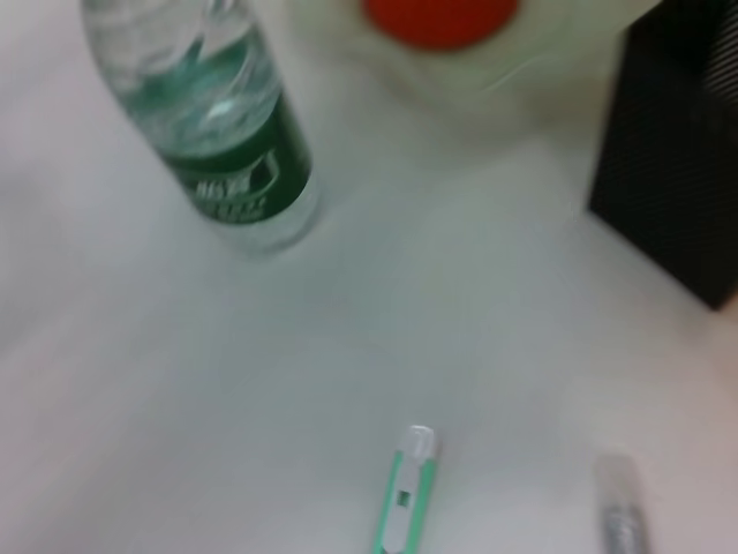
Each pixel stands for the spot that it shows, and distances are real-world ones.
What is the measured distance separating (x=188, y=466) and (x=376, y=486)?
0.255ft

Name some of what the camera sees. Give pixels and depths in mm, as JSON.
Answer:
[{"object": "pen holder", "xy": [680, 162], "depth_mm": 243}, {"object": "bottle", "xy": [225, 139], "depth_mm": 257}]

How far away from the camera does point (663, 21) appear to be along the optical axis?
229mm

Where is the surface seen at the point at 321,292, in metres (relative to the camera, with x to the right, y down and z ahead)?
(-0.025, 0.006, 0.314)

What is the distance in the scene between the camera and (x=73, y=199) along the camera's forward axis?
1.168 ft

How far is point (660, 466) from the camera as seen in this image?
0.263 metres

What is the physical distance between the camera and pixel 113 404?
0.303m

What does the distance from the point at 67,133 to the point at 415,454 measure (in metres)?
0.255

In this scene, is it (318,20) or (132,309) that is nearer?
(132,309)

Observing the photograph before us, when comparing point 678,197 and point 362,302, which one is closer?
point 678,197

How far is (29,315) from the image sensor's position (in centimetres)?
32.8

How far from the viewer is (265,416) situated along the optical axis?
0.291m

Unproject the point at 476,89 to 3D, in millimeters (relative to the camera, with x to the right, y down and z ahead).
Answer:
(50, -95, 354)

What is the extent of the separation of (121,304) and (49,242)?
0.056 metres

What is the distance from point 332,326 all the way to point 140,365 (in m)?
0.087

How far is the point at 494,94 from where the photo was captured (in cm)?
35.2

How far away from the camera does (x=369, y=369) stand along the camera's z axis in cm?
29.5
